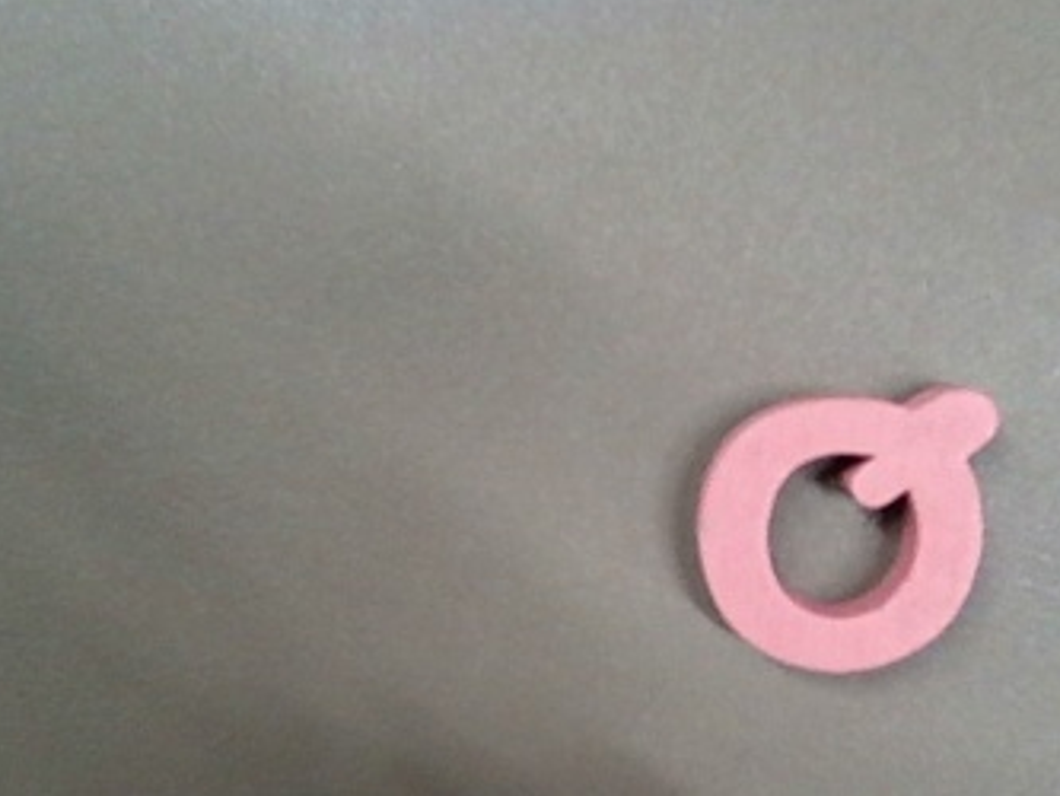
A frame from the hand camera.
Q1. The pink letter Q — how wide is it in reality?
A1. 0.032 meters

